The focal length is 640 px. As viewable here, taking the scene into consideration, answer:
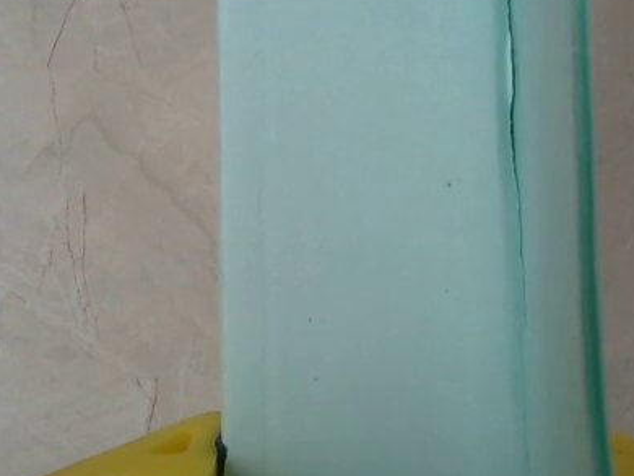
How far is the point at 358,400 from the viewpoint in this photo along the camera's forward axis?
7.2 centimetres

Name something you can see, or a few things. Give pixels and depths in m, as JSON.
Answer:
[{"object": "paper box", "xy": [386, 176], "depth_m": 0.072}]

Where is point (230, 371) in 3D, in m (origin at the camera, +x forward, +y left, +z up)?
(0.075, 0.010, -0.015)

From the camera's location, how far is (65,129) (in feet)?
0.58

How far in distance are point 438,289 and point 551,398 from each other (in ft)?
0.06

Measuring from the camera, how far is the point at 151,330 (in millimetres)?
177

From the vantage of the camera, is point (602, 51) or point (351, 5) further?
point (602, 51)

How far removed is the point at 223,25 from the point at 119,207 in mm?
115

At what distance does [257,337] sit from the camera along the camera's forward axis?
2.92 inches

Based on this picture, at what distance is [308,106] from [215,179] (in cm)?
11.1

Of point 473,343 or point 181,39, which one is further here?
point 181,39

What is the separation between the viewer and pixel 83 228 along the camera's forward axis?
177mm

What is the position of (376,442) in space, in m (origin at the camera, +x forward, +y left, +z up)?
(0.072, -0.007, -0.023)

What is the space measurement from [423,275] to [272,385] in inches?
0.84

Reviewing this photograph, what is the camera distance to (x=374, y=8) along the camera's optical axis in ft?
0.23

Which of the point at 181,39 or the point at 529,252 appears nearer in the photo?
the point at 529,252

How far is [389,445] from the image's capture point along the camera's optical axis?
0.236 feet

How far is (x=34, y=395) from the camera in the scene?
0.572ft
